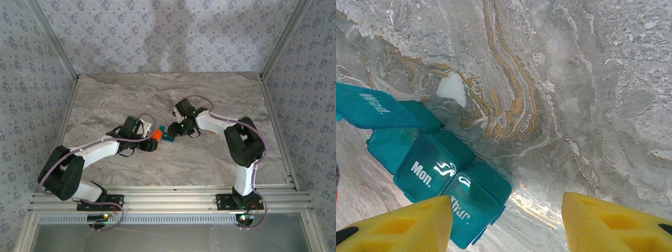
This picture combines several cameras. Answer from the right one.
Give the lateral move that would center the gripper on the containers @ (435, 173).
37 mm left
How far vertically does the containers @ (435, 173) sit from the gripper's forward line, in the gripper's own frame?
4 mm up
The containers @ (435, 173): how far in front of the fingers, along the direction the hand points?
17 mm
